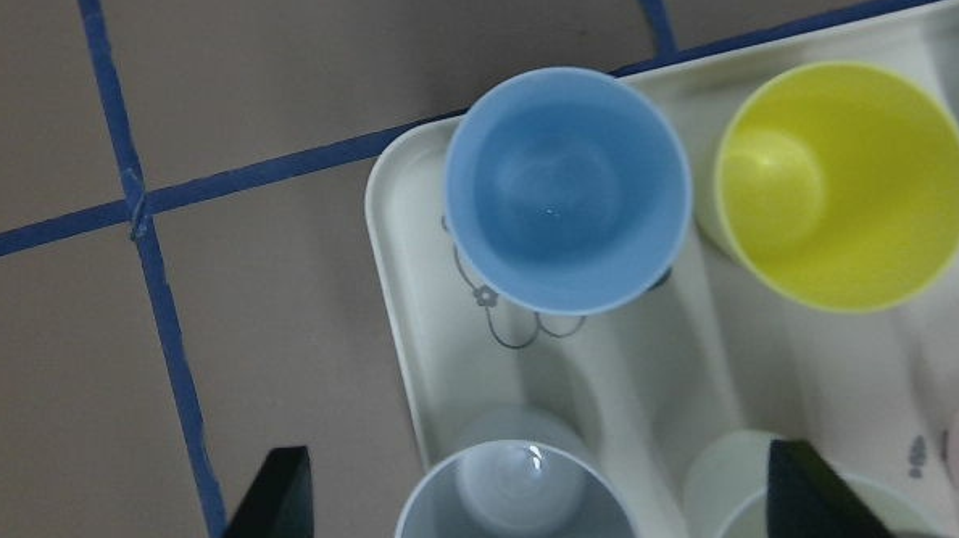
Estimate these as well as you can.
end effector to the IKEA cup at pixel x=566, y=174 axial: 14 centimetres
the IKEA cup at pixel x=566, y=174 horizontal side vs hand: right
